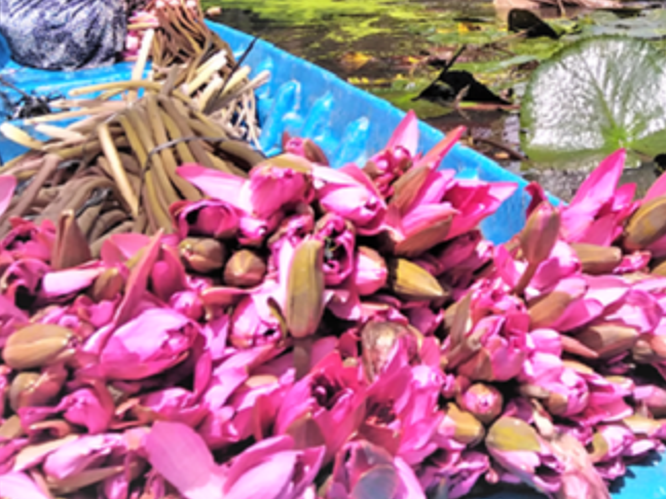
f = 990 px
wondering how long the flower bud seen at (305, 290) is
I need it in centimetres. A rough figure will do. Answer in JSON.
=> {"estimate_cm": 9}
To pick up the flower bud seen at (305, 290), how wide is it across (centimetres)? A rough figure will do. Answer in JSON.
=> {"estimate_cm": 3}
